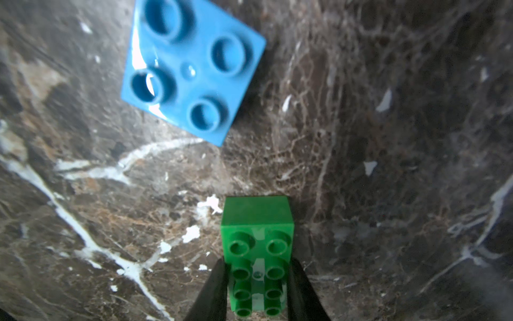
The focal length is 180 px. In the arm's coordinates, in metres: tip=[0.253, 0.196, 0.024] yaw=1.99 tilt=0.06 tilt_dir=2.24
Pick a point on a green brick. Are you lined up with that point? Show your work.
Green brick: pixel (257, 223)
Where the gripper would land: (254, 267)
Error right in the picture ≈ 0.000 m
Error up in the picture ≈ 0.032 m
Picture right, in the arm's axes = (cos(yaw), sin(yaw)) = (cos(1.99), sin(1.99)) = (-0.407, 0.913)
Picture up, in the arm's axes = (-sin(yaw), cos(yaw)) = (-0.913, -0.407)
Move = error right × picture right + error up × picture up = 0.000 × (-0.407, 0.913) + 0.032 × (-0.913, -0.407) = (-0.029, -0.013) m
Target = tip + move = (0.253, 0.196) + (-0.029, -0.013) = (0.224, 0.183) m
Length of the move = √((-0.029)² + (-0.013)²) = 0.032 m
Lined up (within 0.02 m)? 0.032 ≥ 0.02, so no
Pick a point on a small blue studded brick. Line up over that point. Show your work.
Small blue studded brick: pixel (195, 51)
Where the gripper would land: (254, 267)
Error right in the picture ≈ -0.017 m
Error up in the picture ≈ 0.091 m
Picture right, in the arm's axes = (cos(yaw), sin(yaw)) = (cos(1.99), sin(1.99)) = (-0.407, 0.913)
Picture up, in the arm's axes = (-sin(yaw), cos(yaw)) = (-0.913, -0.407)
Move = error right × picture right + error up × picture up = -0.017 × (-0.407, 0.913) + 0.091 × (-0.913, -0.407) = (-0.076, -0.053) m
Target = tip + move = (0.253, 0.196) + (-0.076, -0.053) = (0.177, 0.143) m
Length of the move = √((-0.076)² + (-0.053)²) = 0.093 m
Lined up before the move (within 0.02 m)? 0.093 ≥ 0.02, so no
